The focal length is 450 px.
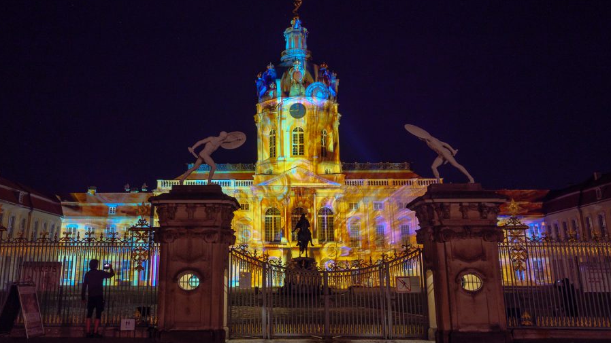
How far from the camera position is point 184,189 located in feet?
34.1

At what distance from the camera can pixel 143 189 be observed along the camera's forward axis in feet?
160

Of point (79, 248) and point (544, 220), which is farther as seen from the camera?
point (544, 220)

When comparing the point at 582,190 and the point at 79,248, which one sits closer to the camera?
the point at 79,248

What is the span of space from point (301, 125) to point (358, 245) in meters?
14.0

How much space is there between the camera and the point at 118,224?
44266mm

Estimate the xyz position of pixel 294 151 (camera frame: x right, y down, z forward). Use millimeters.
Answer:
(-1193, -2072, 47626)

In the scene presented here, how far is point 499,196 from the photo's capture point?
10296mm

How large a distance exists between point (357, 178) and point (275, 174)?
934 cm

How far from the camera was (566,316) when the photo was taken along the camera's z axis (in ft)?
36.0

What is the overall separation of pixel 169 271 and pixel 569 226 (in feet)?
133

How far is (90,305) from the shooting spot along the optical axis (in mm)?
10105

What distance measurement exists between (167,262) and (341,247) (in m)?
32.8

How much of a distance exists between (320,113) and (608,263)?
37.8 m

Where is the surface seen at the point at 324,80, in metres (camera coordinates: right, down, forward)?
(2.05, -10.08, 50.24)

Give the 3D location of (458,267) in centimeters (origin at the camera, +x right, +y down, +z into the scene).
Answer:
(340, 214, 1011)

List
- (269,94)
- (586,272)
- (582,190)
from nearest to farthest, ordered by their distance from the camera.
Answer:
(586,272) → (582,190) → (269,94)

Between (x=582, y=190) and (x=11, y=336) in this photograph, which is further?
(x=582, y=190)

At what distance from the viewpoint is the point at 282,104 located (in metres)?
47.8

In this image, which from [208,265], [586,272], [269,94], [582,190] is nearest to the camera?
[208,265]

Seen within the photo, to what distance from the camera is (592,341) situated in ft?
32.4

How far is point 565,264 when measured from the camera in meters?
11.6

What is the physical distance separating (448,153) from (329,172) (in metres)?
36.1
